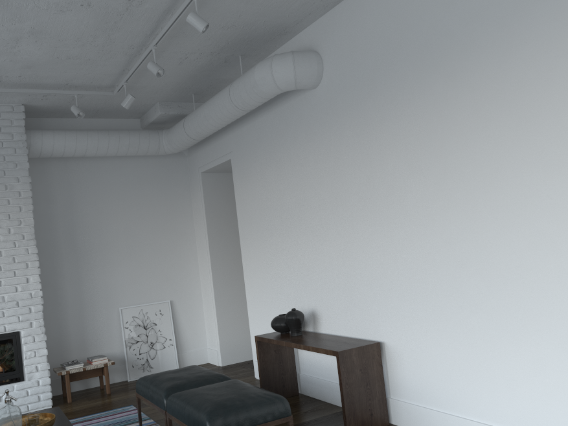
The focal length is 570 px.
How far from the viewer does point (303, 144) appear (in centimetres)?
508

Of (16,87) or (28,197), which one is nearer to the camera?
(16,87)

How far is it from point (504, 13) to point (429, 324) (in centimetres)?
198

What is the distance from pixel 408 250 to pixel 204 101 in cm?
380

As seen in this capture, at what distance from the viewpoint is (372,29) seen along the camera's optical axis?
13.6ft

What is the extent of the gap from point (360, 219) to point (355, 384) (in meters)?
1.23

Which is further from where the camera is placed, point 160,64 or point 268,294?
point 268,294

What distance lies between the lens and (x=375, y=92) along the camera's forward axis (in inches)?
164

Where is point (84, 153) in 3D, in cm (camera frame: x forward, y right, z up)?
(659, -228, 68)

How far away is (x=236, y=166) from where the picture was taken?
6310mm

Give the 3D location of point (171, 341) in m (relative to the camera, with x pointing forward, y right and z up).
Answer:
(7.19, -1.41, -1.62)

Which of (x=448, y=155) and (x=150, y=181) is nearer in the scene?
(x=448, y=155)

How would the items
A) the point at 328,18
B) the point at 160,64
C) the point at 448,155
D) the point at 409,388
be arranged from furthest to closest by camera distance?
the point at 160,64 > the point at 328,18 > the point at 409,388 > the point at 448,155

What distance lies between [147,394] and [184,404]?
0.85 metres

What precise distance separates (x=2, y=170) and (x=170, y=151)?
1883 mm

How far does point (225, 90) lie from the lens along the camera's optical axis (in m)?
5.42

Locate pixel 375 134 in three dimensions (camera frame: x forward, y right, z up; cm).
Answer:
(420, 67, 57)

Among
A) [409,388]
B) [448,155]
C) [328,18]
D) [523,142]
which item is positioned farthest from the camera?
[328,18]

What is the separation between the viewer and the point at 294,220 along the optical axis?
531 centimetres

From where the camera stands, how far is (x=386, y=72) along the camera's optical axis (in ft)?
13.3

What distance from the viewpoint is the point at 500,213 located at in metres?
3.28

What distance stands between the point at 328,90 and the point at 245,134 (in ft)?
5.20

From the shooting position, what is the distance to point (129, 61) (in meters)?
5.24
